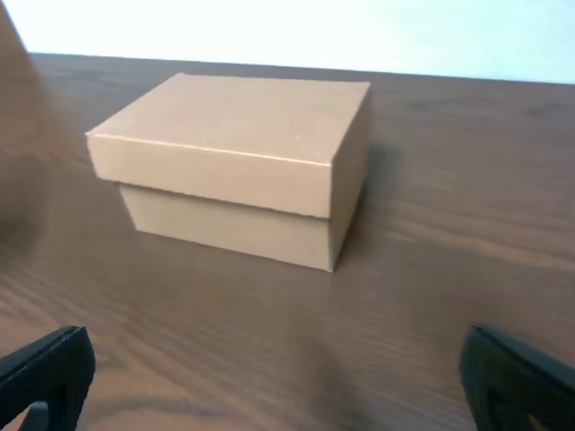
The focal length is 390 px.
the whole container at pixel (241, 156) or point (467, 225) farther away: point (467, 225)
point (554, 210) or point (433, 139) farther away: point (433, 139)
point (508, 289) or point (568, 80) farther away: point (568, 80)
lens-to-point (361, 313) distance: 277 mm
